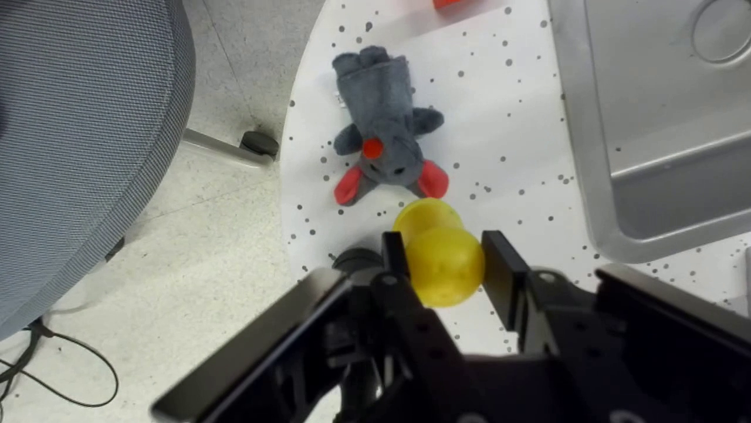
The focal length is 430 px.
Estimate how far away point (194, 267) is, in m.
0.860
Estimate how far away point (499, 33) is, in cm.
19.5
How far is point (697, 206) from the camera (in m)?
0.238
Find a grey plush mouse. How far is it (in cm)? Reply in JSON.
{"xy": [381, 111], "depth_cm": 18.6}
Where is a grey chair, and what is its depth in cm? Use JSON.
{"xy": [83, 118], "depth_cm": 30.6}
